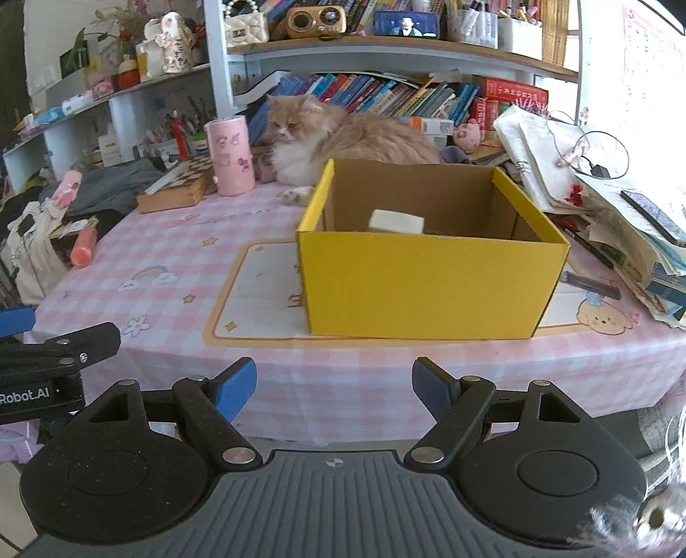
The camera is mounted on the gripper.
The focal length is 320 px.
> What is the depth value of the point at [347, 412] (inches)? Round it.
13 in.
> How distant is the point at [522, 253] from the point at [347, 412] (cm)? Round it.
24 cm.
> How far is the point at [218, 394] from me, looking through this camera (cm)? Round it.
9 cm.
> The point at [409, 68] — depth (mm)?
763 mm.
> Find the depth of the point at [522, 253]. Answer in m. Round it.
0.23 m.
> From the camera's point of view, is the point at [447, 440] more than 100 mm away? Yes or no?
No.
